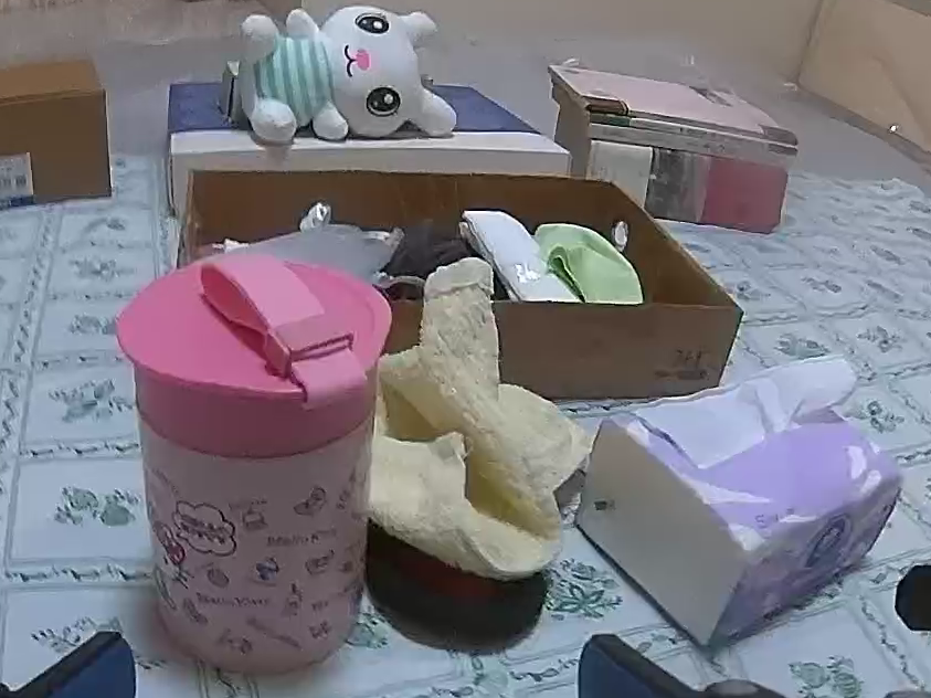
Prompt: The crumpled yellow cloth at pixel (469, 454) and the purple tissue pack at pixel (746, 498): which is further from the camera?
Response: The crumpled yellow cloth

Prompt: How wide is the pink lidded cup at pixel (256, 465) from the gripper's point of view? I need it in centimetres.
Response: Around 7.7 centimetres

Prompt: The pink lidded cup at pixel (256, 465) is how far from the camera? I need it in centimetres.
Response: Around 25.6 centimetres

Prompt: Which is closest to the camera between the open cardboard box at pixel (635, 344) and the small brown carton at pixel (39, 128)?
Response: The open cardboard box

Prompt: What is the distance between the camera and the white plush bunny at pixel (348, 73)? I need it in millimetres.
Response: Around 643 millimetres

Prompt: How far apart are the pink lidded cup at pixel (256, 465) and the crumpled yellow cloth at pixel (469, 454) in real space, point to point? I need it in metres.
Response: Around 0.131 metres

